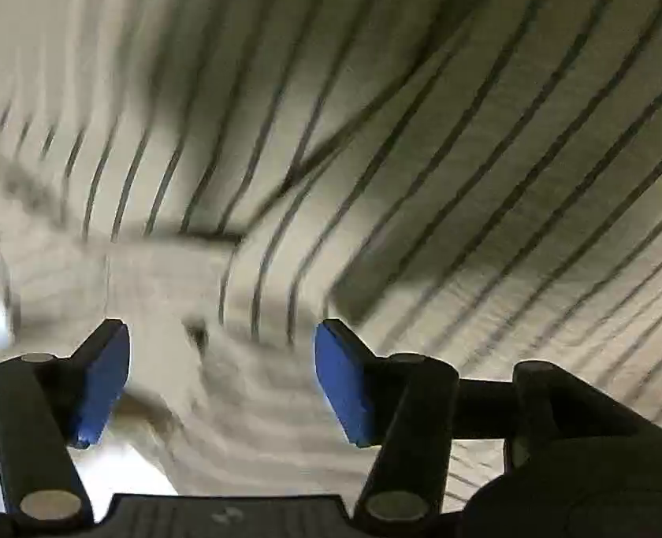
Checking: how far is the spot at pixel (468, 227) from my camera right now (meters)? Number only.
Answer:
0.139
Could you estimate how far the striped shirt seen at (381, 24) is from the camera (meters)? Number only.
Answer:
0.111
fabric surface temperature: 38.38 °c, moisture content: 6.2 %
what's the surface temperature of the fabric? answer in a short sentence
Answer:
the fabric's surface temperature is 38.38 °c.
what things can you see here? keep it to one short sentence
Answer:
there's a pale striped piece of fabric with dark lines, and a black gripper with blue pads in front of it.
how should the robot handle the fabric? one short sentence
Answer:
pinch a raised fold gently and lift slowly so it doesn't snag or stretch.
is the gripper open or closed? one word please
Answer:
open
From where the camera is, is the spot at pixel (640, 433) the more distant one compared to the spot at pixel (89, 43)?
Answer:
no
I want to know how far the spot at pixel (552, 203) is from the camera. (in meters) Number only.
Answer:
0.125
